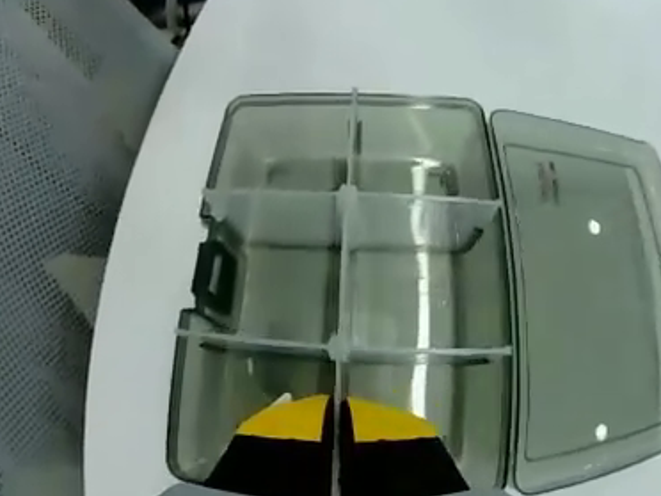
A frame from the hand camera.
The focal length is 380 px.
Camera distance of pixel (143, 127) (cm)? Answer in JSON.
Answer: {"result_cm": 24.0}
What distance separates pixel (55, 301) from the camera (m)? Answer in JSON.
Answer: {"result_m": 0.183}
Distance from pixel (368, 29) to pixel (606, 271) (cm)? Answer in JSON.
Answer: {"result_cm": 22.0}
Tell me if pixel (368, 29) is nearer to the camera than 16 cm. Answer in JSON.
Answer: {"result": false}
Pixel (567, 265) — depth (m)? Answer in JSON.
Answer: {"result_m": 0.141}
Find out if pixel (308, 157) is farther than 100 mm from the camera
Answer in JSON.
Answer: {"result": true}
